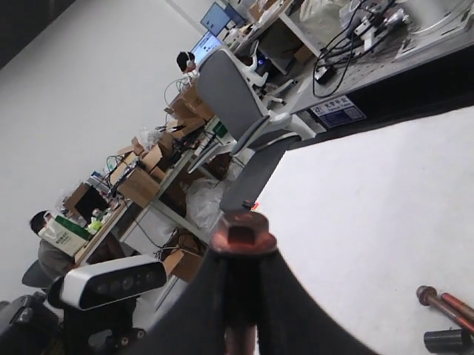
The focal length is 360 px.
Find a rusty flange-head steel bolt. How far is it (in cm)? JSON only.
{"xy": [242, 234], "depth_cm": 10.2}
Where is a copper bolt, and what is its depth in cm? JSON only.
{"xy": [426, 293], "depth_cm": 34.9}
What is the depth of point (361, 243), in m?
0.474
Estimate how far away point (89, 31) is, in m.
3.477
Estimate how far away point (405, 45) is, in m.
0.602
